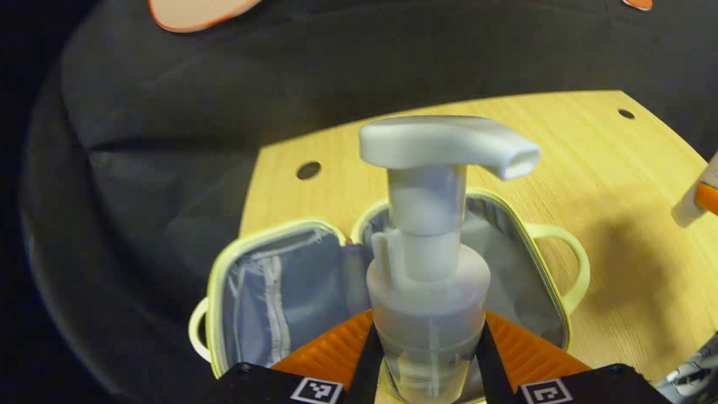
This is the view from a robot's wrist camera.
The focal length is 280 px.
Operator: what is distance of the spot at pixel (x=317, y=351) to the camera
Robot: 10.7 centimetres
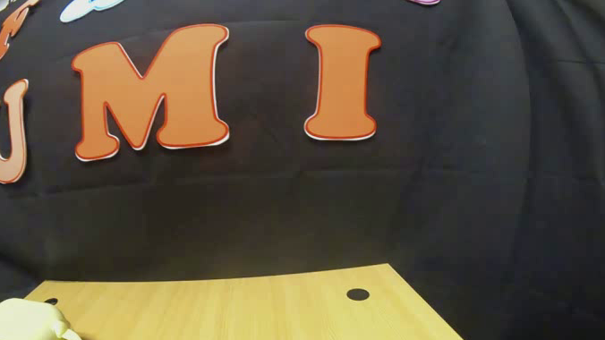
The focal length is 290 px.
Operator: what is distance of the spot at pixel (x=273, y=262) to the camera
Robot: 67.5 centimetres
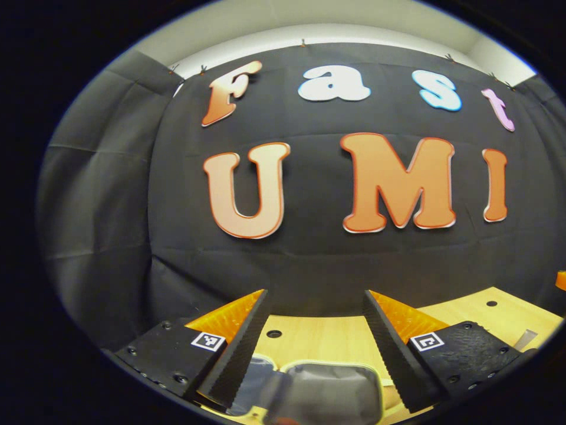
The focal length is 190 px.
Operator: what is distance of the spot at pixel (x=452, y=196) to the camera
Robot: 41.2 centimetres
